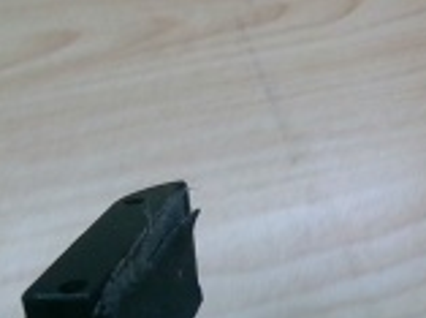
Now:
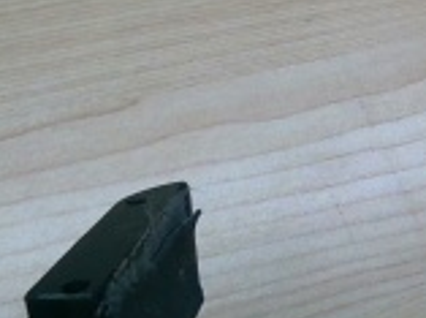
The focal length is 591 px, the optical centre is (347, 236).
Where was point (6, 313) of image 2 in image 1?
out of view
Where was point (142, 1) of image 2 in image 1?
[129, 139]
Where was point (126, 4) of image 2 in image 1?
[113, 142]
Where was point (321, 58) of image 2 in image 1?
[305, 202]
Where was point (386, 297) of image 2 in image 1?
out of view
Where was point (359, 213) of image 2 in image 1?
out of view
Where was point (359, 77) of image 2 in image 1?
[342, 222]
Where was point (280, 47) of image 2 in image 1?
[265, 190]
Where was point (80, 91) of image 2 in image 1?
[60, 237]
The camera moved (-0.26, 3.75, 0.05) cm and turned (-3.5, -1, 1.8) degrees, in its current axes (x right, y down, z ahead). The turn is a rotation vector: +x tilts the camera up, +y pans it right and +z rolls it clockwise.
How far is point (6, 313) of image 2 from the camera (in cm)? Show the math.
Same point in image 1: out of view, so can't triangulate
Depth by eye ~ 15.1 cm
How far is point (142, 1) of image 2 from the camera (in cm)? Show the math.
Same point in image 1: (129, 139)
Lens distortion: small
With the camera's turn undone = (129, 139) rotated by (3.5, 1, -1.8) degrees = (135, 109)
Parallax in y = 109 - 1 = 108 px
Pixels from centre = 109 - 236 = -127 px
Depth = (focal length * move down - pixels from centre * move ahead) / parallax = (591 * 3.75 - (-127) * 0.05) / 108 = (2216.25 - (-6.35)) / 108 = 2222.6 / 108 = 20.6 cm
